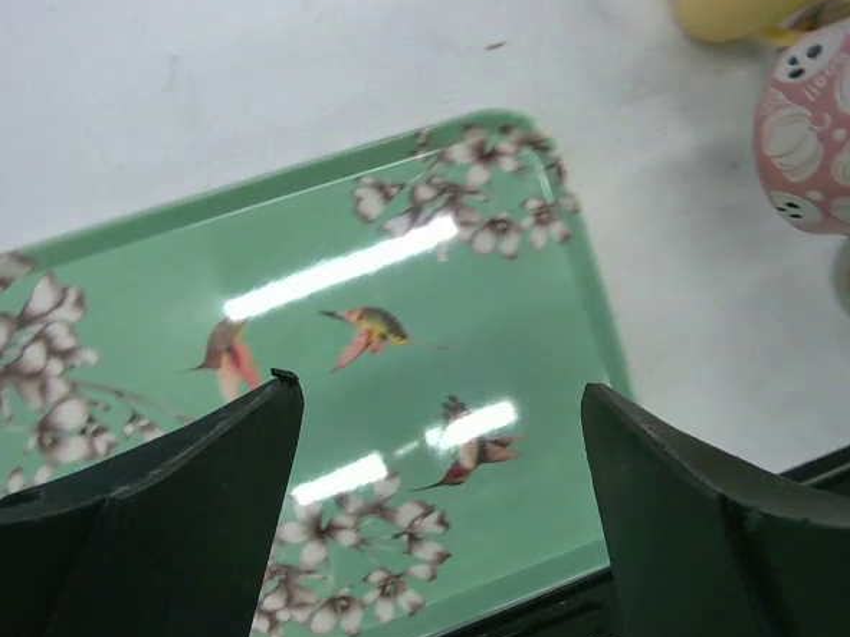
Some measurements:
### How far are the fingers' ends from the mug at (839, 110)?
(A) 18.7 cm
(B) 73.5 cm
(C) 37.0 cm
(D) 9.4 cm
(A)

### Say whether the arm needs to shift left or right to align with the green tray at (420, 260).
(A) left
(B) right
(A)

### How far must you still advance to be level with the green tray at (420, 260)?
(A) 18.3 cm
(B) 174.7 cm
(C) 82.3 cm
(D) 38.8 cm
(A)

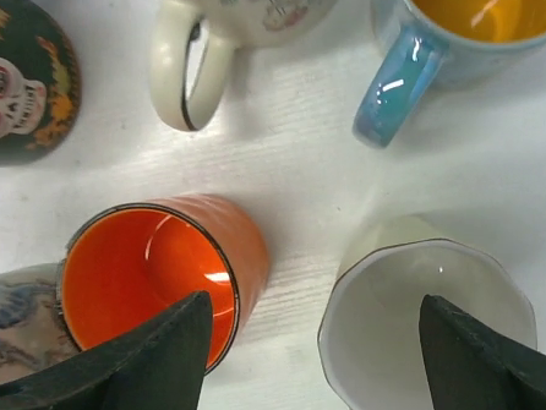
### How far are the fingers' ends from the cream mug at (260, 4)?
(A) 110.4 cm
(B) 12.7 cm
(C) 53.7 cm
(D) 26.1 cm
(B)

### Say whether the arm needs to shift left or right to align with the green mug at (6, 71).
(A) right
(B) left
(B)

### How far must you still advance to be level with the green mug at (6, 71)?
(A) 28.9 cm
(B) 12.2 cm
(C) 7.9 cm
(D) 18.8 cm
(B)

